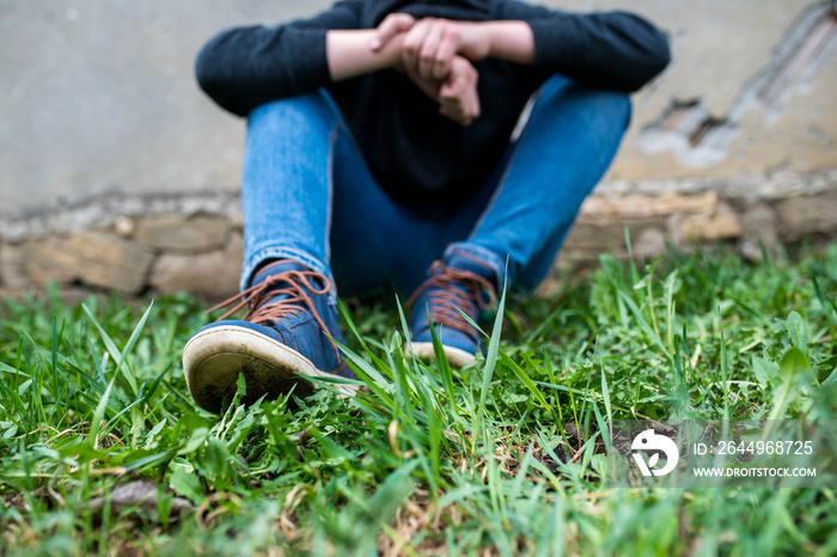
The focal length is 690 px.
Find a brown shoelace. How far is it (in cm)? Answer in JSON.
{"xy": [281, 305], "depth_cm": 63.2}
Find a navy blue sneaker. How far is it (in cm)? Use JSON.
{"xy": [268, 340], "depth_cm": 55.5}
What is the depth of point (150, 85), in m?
1.227
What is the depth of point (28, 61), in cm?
120.5
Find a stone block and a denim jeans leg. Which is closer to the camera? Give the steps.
Stone block: at (649, 204), depth ~ 127.5 cm
Denim jeans leg: at (549, 178), depth ~ 81.9 cm
Comparison: 81.9 < 127.5
Closer: denim jeans leg
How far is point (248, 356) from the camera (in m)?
0.552
